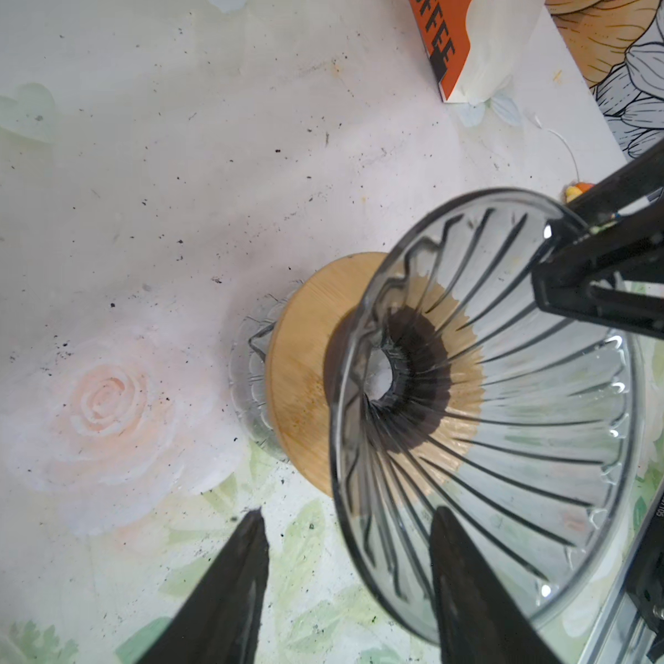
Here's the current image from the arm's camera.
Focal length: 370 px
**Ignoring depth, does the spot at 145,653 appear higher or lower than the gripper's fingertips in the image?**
lower

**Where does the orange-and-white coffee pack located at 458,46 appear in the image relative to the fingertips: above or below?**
above

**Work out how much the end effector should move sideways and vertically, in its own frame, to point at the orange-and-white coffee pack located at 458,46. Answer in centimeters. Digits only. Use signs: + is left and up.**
-9.4, 13.8

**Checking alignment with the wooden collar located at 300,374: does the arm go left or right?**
left

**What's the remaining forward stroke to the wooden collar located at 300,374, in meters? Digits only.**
0.056

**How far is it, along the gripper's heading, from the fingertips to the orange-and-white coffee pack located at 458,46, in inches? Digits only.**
12.0

